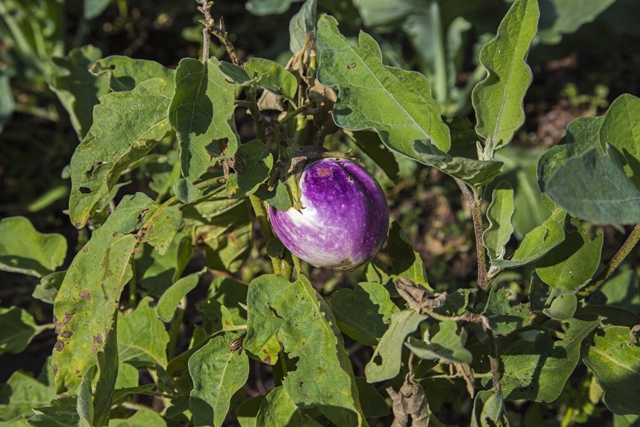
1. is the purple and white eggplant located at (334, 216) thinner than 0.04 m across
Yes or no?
No
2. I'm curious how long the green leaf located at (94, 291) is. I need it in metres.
0.159 m
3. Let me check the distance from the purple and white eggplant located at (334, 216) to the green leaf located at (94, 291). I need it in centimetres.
19.5 cm
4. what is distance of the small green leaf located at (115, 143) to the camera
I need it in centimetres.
74.0 cm
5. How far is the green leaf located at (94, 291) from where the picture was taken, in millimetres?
769 mm
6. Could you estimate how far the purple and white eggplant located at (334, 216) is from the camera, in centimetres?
74.7 cm
